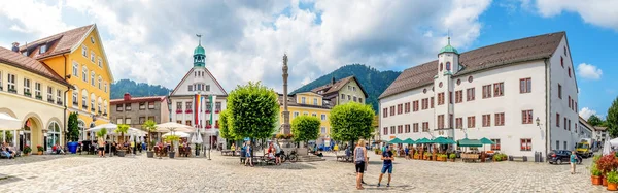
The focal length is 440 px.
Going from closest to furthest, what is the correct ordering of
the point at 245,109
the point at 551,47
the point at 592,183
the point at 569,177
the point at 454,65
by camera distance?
the point at 592,183 → the point at 569,177 → the point at 245,109 → the point at 551,47 → the point at 454,65

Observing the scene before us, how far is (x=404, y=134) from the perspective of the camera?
183 feet

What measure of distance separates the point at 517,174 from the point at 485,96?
21.2m

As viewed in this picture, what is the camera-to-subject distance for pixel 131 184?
14898mm

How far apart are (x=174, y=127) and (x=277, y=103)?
12401 millimetres

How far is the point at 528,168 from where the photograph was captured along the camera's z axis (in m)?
27.9

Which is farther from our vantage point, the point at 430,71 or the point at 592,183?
the point at 430,71

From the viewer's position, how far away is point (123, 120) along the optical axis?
7044cm

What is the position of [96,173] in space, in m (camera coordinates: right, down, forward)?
(-8.54, 3.10, 17.75)

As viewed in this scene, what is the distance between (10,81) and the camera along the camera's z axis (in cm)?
2908

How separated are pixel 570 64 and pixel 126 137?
5105 centimetres

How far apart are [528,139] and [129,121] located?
188 feet

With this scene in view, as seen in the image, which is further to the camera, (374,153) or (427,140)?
(374,153)

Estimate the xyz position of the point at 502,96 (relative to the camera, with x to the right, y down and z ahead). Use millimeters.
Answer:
(17788, 0, 40719)

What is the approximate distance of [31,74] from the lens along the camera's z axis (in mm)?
31391

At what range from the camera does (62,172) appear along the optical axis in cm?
1762

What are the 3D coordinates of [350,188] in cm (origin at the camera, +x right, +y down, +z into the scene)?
(144, 316, 1522)

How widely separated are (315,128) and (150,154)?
2375 centimetres

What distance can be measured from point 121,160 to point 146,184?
1294 cm

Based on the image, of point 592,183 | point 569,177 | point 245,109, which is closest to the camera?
point 592,183

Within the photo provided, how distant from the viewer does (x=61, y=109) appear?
3612 cm

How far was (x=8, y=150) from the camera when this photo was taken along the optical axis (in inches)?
1000

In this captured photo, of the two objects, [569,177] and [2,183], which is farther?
[569,177]
